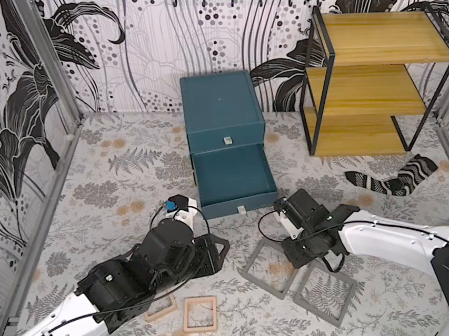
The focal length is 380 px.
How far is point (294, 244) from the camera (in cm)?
82.7
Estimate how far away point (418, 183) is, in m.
1.059
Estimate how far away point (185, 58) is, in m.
1.120
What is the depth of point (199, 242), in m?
0.655
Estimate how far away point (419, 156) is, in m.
1.121
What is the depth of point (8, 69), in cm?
91.3
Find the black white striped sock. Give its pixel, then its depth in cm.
(417, 166), 107.3 cm
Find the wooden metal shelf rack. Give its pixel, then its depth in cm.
(372, 81), 108.4 cm
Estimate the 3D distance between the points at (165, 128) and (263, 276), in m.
0.557
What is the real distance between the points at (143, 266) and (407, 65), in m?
0.959
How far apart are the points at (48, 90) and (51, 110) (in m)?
0.063
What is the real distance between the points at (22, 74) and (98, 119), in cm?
28.4
